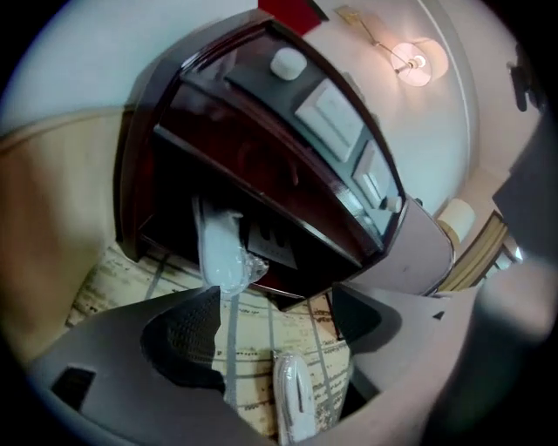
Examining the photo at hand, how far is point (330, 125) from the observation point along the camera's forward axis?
0.13 m

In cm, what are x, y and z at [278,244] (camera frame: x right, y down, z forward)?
(0.5, 8.4, 45.6)

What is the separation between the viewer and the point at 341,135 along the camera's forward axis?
13.5 centimetres

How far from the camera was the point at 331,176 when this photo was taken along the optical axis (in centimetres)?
15.4

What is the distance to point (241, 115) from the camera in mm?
103

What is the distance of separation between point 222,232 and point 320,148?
216 mm

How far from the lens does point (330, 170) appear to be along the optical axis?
153mm

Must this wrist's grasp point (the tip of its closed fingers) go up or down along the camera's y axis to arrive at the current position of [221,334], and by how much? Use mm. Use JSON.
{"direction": "down", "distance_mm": 216}

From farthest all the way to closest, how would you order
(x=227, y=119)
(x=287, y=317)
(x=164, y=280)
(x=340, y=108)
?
(x=287, y=317) → (x=164, y=280) → (x=340, y=108) → (x=227, y=119)

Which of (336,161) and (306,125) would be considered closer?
(306,125)

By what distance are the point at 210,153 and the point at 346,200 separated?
180 millimetres

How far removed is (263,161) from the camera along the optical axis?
133 mm

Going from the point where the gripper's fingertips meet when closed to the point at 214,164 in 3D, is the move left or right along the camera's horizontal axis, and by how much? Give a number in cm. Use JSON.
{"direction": "left", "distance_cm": 7.5}

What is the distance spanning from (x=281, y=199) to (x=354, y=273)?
0.908 feet

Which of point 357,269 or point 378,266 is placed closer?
point 357,269

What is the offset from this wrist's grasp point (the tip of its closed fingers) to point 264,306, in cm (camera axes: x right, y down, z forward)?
(-4.8, 22.1, 26.7)

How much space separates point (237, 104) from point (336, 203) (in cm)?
16.4

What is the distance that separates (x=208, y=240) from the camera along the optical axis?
21.2cm

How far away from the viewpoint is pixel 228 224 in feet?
0.87

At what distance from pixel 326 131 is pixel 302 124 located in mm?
30

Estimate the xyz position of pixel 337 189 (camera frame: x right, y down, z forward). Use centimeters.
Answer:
(8.0, -4.1, 16.2)

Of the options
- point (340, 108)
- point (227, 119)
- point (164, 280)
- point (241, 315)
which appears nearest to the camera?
point (227, 119)

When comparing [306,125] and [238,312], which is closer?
[306,125]

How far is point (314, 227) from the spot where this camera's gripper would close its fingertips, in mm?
104

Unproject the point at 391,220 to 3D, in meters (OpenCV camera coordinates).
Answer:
(0.269, 0.001, 0.253)

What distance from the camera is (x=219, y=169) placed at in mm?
129

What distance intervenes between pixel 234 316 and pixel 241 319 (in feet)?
0.07
